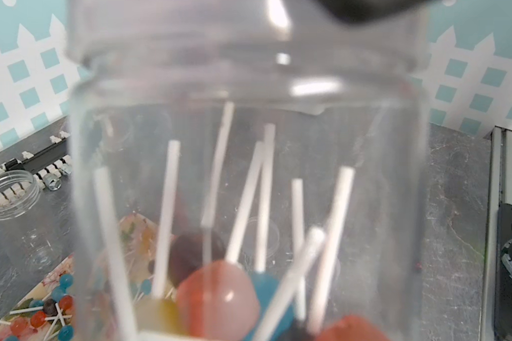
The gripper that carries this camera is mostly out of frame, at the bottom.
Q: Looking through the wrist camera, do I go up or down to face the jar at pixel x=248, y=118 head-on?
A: up
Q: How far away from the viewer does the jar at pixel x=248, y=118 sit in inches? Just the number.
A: 4.0
